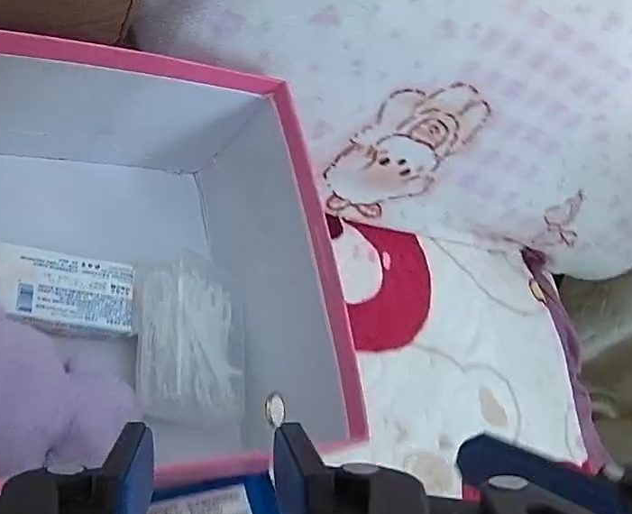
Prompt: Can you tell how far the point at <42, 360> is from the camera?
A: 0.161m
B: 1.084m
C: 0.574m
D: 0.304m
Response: D

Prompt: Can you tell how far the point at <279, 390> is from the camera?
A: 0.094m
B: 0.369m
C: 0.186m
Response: B

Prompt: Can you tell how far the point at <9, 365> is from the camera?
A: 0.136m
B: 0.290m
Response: B

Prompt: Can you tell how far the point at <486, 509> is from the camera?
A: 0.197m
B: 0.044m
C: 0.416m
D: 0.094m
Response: D

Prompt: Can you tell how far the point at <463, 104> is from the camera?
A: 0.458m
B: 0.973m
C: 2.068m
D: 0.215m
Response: A

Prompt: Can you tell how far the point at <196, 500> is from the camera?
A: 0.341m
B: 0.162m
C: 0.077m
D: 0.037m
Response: A

